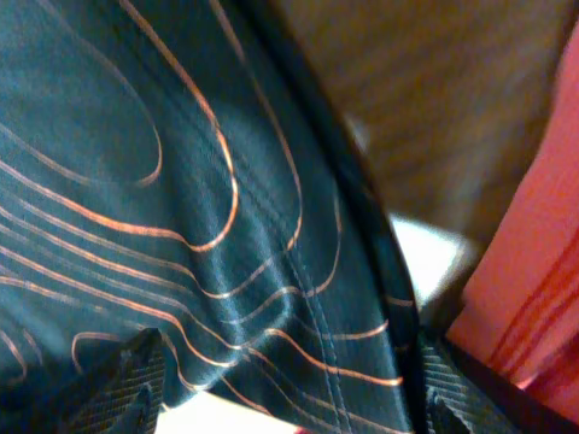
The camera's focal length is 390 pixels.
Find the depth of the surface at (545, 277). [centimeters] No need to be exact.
7
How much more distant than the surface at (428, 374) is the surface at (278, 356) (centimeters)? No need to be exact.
2
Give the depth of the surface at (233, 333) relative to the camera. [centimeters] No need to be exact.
11
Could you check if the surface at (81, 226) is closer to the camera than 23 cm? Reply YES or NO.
YES.
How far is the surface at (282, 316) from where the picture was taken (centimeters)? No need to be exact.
10
